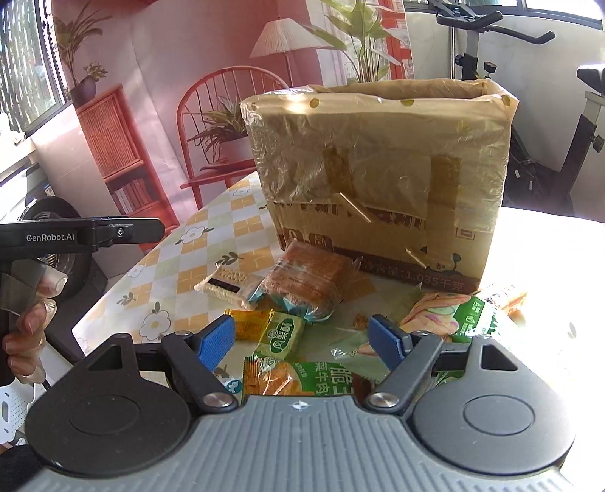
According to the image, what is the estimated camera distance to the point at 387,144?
0.235 meters

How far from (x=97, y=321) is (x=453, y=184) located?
56.3 centimetres

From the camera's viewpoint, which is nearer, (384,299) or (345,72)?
(384,299)

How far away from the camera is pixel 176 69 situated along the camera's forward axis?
693 mm

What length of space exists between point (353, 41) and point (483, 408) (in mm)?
1054

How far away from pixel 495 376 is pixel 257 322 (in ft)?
0.963

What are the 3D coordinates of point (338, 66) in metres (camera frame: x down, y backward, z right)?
(-0.630, -0.816, 0.132)

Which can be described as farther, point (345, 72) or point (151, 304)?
point (345, 72)

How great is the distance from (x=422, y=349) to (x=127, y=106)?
0.996 m

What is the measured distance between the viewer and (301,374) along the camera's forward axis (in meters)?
0.202

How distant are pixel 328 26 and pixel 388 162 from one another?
0.813m

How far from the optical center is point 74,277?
1024mm

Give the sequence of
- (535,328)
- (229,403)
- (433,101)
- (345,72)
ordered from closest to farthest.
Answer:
(229,403), (433,101), (535,328), (345,72)

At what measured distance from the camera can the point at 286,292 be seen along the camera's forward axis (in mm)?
313

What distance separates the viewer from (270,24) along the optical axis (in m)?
0.678

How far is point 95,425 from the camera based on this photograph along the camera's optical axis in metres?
0.038

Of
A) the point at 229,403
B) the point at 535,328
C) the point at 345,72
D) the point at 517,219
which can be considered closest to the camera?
the point at 229,403

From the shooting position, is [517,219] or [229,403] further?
[517,219]

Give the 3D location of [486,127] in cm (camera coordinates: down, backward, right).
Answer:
(-9.7, -17.3, 14.9)

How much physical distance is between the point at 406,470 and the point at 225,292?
35.0cm

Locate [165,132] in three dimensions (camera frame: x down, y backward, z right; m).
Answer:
(-0.388, -0.803, -0.444)

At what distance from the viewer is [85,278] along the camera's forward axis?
109.2 cm

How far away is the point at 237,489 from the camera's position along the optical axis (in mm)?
32
